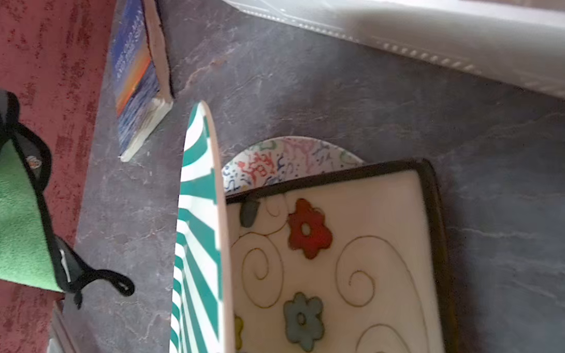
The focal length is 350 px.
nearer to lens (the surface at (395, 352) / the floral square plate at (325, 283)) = surface at (395, 352)
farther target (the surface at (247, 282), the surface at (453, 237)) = surface at (247, 282)
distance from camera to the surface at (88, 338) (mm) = 537
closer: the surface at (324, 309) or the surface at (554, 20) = surface at (554, 20)
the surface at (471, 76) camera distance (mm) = 218
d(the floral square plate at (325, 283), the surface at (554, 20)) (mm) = 162
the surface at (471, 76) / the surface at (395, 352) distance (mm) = 148
